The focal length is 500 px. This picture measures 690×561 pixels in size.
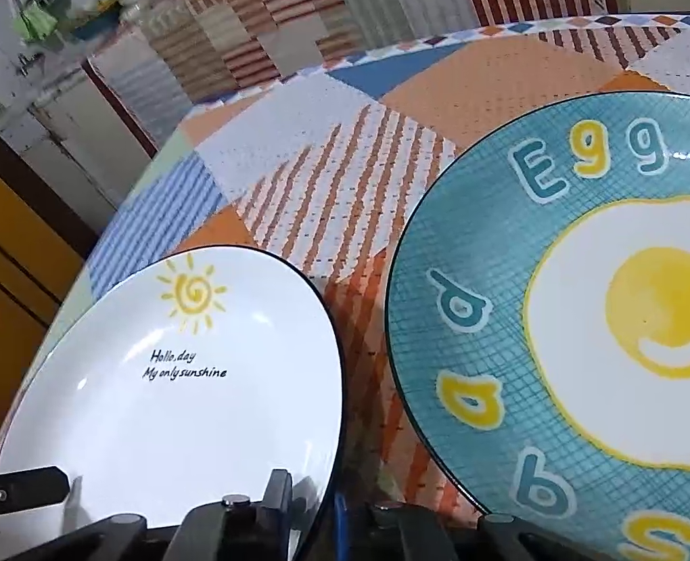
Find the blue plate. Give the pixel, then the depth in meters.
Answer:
(632, 335), 0.153 meters

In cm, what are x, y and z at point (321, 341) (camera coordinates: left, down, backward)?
(0.8, 2.1, -17.2)

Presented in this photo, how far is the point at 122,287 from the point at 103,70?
4.449 ft

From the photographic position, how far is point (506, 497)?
0.384ft

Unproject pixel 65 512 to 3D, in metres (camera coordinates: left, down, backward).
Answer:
(0.127, 0.101, -0.185)

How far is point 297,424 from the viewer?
16.7 cm

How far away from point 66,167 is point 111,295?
1767 millimetres

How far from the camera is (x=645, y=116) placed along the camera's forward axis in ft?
0.62

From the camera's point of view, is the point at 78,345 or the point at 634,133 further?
the point at 78,345

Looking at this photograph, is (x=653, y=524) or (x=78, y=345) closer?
(x=653, y=524)

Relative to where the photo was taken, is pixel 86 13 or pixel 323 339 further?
pixel 86 13

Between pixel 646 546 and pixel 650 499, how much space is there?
19mm

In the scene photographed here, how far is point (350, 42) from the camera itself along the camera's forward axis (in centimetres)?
110.2

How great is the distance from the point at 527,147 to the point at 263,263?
12.3 centimetres

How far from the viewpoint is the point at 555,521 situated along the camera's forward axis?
11.0cm

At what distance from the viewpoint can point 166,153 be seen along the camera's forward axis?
441 mm

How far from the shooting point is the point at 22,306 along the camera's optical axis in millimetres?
479

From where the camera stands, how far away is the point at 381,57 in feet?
1.25
